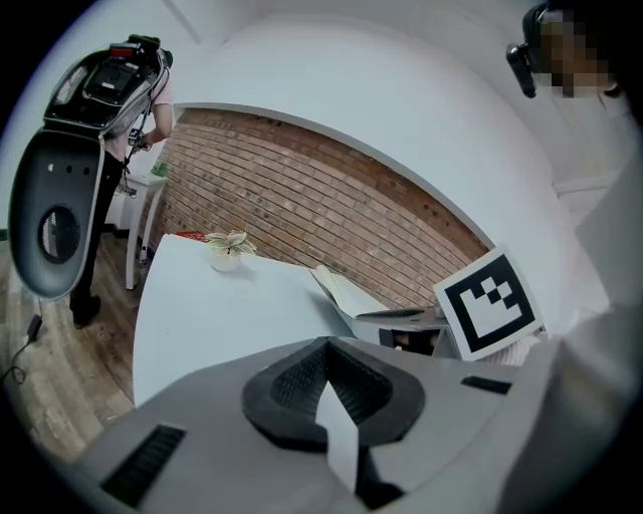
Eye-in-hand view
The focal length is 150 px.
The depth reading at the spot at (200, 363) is 11 centimeters.
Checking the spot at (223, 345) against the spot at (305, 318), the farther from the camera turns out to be the spot at (305, 318).
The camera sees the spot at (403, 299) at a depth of 88 centimeters.
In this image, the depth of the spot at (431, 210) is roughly 81 centimeters.
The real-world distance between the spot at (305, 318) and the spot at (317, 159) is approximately 90 centimeters.
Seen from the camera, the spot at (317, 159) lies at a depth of 82 centimeters.
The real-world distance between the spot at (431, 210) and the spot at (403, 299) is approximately 59 centimeters.
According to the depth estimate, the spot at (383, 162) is 74 centimeters from the camera.
